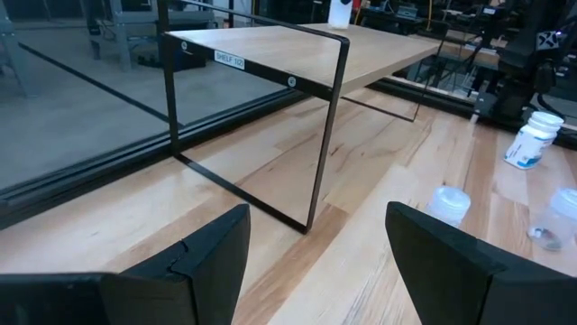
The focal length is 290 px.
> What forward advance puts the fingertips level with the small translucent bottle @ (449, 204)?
Roughly 141 millimetres
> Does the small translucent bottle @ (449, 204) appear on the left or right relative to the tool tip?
Right
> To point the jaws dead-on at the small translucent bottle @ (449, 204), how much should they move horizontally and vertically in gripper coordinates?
Right 134 millimetres, down 68 millimetres
